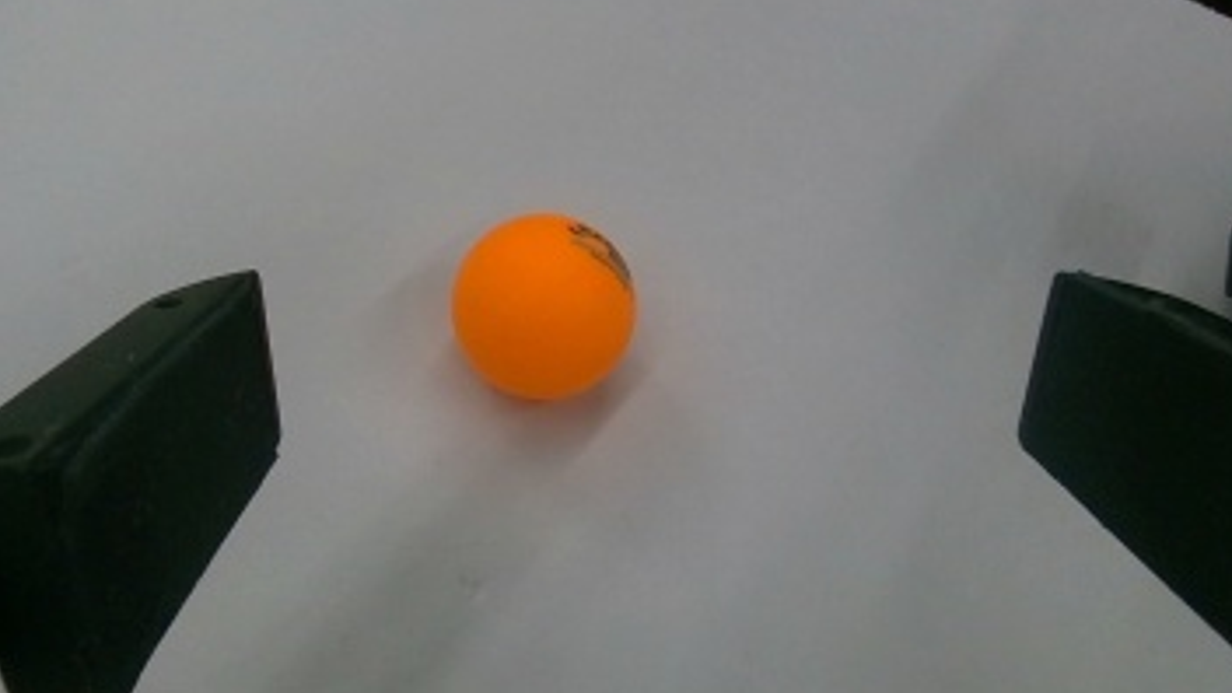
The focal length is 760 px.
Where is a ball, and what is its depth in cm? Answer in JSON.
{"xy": [547, 302], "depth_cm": 15.3}
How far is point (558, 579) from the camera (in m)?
0.154
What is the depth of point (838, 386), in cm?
19.3
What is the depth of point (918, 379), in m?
0.199
